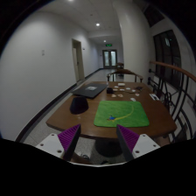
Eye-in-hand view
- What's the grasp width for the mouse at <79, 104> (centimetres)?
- 9.7 cm
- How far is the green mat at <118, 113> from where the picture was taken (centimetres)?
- 37.0 cm
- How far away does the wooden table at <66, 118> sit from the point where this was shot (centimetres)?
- 36.0 cm
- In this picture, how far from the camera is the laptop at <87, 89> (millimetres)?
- 654 mm
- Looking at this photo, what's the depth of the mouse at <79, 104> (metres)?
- 0.398 m
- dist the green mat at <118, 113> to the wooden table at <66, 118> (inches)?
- 10.6 in
